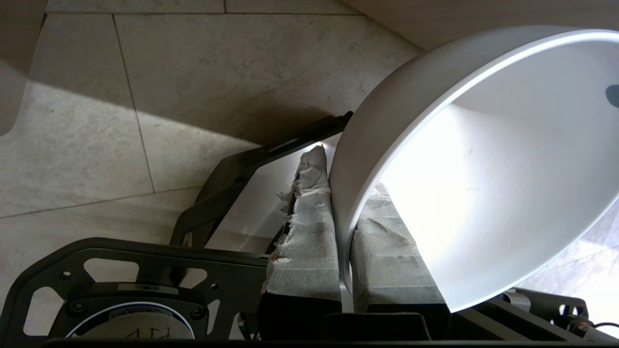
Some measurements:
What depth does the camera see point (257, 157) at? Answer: roughly 47.9 centimeters
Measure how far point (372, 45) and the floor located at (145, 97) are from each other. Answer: roughly 47.7 centimeters
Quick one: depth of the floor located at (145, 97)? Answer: roughly 57.4 centimeters
